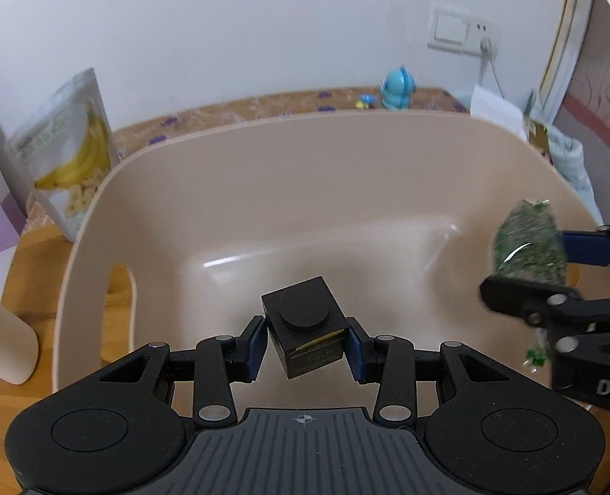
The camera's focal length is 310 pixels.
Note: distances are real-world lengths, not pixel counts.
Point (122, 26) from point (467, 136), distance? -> 457 millimetres
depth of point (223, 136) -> 177 millimetres
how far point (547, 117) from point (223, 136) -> 822 millimetres
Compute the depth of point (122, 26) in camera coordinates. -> 290 millimetres
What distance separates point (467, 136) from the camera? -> 207 millimetres
